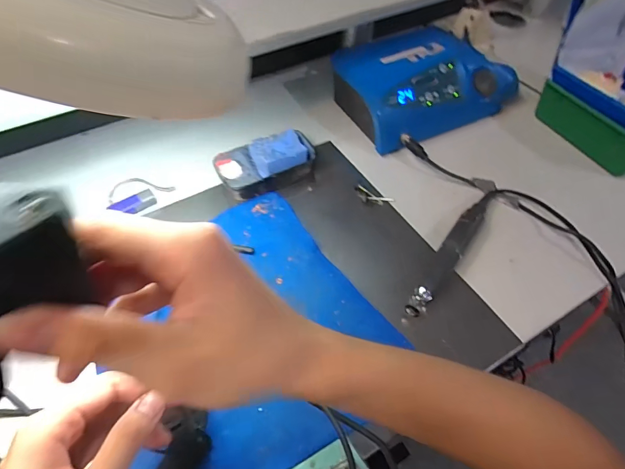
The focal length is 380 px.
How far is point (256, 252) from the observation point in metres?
0.443

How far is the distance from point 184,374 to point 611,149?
58.9 centimetres

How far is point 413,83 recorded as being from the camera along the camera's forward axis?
53.2 cm

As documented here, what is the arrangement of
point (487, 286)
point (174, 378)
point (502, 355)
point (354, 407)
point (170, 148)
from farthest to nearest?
point (170, 148), point (487, 286), point (502, 355), point (354, 407), point (174, 378)

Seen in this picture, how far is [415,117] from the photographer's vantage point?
1.761 ft

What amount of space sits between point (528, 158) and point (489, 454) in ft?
1.534

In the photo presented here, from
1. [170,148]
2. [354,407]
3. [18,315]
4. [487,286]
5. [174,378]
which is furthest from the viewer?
[170,148]

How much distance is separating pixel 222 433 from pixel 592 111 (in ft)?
1.924

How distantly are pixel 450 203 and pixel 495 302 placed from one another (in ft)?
0.488

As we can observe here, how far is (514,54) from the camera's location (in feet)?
2.608

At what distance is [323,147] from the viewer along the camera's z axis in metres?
0.568

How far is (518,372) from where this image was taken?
20.13 inches

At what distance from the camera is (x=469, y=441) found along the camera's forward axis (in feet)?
0.758

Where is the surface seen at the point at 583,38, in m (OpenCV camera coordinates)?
(0.371, -0.269, 0.524)

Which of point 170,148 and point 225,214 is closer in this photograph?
point 225,214

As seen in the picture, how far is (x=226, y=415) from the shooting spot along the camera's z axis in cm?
33.4

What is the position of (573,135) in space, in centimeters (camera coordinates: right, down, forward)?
(37.3, -14.1, 54.7)

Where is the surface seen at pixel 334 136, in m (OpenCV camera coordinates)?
(0.034, -0.149, 0.580)

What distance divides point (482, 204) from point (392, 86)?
20.3 centimetres

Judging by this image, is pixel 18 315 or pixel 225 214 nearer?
pixel 18 315

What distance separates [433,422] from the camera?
8.61 inches

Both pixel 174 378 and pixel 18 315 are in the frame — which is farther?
pixel 174 378

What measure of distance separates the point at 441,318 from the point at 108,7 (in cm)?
37.0
